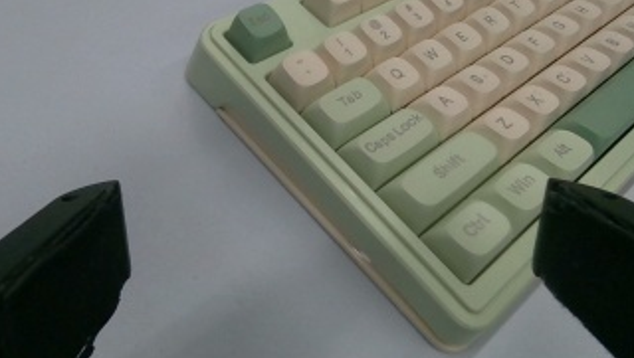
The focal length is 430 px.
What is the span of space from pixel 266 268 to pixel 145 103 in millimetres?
90

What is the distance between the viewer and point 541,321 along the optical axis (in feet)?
0.462

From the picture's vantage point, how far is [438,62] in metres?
0.163

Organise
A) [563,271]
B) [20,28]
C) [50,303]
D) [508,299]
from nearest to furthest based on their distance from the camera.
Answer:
[50,303]
[563,271]
[508,299]
[20,28]

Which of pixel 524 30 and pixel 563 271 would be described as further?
pixel 524 30

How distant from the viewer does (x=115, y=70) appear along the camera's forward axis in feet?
0.607

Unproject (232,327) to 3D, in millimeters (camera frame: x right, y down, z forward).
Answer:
(-26, 45, 128)

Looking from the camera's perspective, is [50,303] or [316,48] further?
[316,48]

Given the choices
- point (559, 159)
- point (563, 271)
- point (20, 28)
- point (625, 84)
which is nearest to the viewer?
point (563, 271)

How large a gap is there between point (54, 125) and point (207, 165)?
6.6 centimetres

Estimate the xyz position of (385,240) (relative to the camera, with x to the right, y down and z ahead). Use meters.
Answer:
(0.020, 0.018, 0.128)

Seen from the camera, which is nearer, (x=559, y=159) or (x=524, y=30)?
(x=559, y=159)

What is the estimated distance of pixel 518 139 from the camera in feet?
0.478

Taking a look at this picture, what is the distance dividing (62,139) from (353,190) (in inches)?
4.57

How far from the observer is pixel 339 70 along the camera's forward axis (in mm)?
152

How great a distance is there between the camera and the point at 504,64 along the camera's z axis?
167mm

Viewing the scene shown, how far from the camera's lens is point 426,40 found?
16.8 cm

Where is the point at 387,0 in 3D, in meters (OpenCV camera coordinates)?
(0.030, -0.077, 0.185)

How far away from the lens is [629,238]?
7.1cm

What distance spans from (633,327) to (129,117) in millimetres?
169

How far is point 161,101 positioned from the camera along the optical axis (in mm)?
178

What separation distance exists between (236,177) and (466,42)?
104 mm

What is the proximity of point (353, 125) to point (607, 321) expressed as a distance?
0.282ft
